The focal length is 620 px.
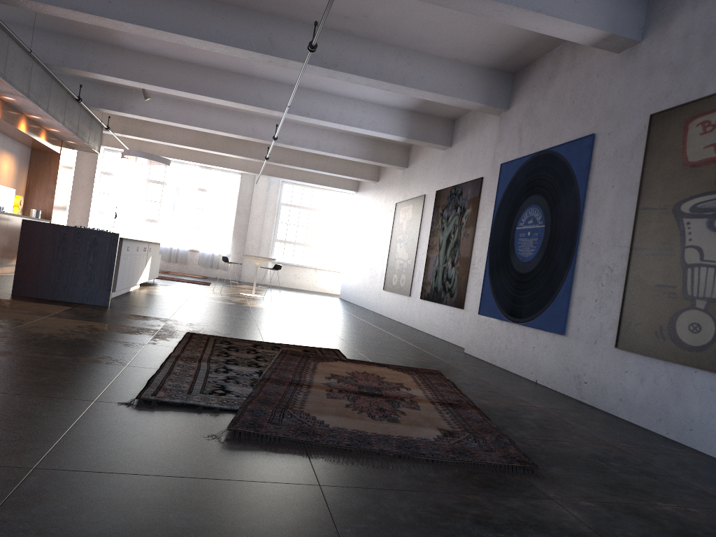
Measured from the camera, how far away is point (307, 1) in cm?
724

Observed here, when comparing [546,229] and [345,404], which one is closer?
[345,404]

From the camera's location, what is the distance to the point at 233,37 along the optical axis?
7716 millimetres

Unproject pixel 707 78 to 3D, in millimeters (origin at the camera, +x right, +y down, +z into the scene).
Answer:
(2575, -1619, 4930)

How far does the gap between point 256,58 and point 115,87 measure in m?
6.21

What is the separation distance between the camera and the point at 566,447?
396cm

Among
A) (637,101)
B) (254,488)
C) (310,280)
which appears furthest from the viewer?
(310,280)

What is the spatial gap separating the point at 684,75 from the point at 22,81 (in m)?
8.49

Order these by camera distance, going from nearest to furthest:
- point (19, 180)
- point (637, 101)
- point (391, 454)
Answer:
point (391, 454)
point (637, 101)
point (19, 180)

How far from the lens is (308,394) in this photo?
4.27m

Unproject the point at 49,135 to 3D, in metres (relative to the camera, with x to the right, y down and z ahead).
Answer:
(-6.45, -2.81, 11.91)

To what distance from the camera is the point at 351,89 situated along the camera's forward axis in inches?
414

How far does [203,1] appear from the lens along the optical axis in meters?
7.61

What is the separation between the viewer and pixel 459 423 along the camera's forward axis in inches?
162

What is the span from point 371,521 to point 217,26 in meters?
7.01

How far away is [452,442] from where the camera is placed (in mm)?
3555

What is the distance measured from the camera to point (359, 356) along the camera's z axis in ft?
22.3

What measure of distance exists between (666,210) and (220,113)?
1045 centimetres

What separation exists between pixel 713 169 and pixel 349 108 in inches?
290

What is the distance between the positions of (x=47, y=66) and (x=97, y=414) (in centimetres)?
888

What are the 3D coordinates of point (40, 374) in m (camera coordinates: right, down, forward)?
(-2.13, 0.57, 3.84)

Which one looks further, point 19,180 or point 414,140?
point 19,180

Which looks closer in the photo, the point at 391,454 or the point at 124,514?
the point at 124,514
